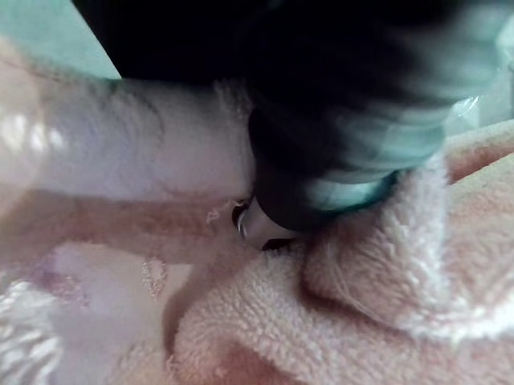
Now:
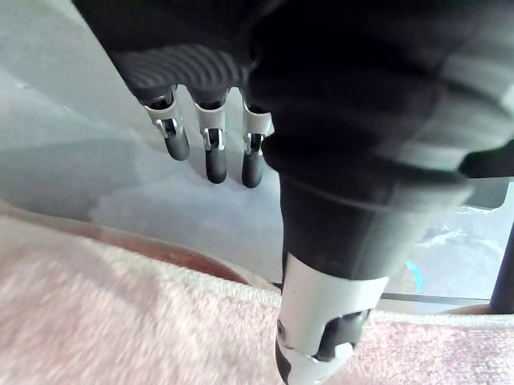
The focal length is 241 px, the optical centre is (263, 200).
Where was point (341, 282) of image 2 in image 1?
moved
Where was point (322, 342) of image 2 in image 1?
moved
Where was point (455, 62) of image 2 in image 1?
moved
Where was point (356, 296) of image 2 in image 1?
moved
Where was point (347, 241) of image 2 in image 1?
on the gripper
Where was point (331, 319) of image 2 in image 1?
moved
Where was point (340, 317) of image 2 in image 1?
moved
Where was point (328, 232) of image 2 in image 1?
on the gripper
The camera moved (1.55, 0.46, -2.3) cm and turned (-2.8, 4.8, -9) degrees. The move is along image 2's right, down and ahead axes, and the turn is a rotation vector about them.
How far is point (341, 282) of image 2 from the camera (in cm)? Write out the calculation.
Same point in image 1: it moved, so can't triangulate
Depth by eye ~ 6.5 cm
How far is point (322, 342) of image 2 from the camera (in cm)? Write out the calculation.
Same point in image 1: it moved, so can't triangulate
Depth by eye ~ 7.6 cm
